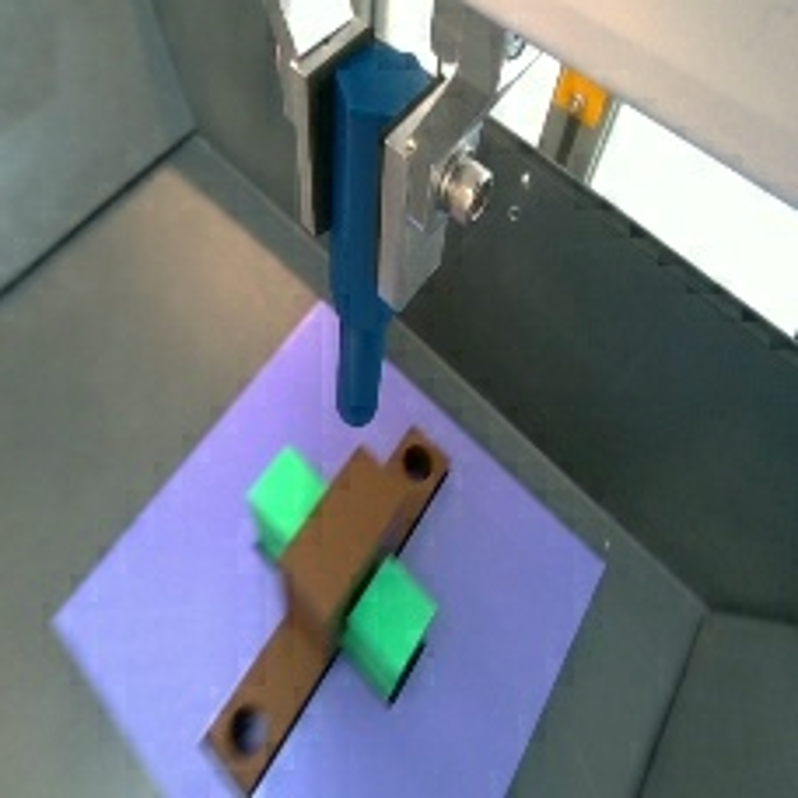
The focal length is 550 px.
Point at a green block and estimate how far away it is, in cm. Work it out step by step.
Location: (386, 631)
Endpoints: (361, 671), (415, 586)
Apparent size = √((415 − 361)² + (671 − 586)²) = 101 px
Real size ≈ 5.0 cm
Distance = focal length × real size / apparent size = 550 × 5.0 / 101 = 27.2 cm
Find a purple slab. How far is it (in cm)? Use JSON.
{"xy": [173, 617], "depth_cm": 30.9}
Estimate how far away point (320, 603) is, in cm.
23.7
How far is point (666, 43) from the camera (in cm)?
6.2
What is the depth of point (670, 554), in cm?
37.5
